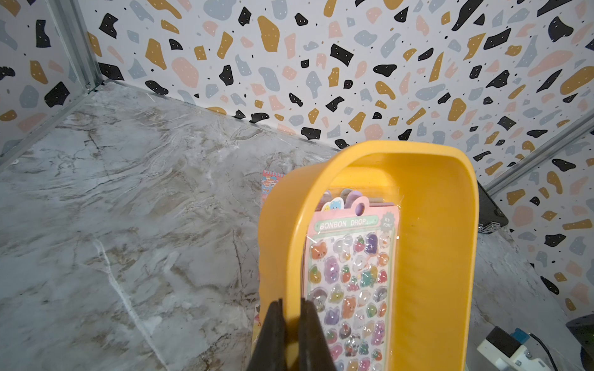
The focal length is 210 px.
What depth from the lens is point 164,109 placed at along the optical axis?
0.461 metres

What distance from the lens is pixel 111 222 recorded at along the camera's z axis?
28.9 centimetres

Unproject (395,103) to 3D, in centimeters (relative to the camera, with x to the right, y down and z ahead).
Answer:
(24.6, -19.2, 54.6)

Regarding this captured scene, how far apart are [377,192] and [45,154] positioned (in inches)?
18.51

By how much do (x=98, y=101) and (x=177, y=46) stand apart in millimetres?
185

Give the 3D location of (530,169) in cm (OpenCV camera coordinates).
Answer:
(71.5, -4.6, 66.8)

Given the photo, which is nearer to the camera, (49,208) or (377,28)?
(49,208)

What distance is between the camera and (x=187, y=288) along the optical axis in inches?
10.69

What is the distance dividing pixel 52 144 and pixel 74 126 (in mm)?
48

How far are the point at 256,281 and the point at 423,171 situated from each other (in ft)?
0.838

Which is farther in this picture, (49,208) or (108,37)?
(108,37)

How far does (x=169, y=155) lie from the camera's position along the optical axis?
0.391m

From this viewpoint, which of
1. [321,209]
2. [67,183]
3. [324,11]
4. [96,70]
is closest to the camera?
[321,209]

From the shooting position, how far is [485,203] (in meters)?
0.560

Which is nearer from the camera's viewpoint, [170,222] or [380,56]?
[170,222]

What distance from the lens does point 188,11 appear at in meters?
0.407

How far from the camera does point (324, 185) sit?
8.3cm

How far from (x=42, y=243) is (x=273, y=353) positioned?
1.165ft

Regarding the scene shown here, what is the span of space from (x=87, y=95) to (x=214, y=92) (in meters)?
0.237

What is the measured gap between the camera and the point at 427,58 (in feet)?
1.565

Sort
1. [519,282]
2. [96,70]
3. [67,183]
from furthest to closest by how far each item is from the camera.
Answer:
[519,282], [96,70], [67,183]

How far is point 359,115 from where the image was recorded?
56.4 cm

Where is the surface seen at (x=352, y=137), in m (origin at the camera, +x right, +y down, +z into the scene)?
(0.155, -0.125, 0.610)
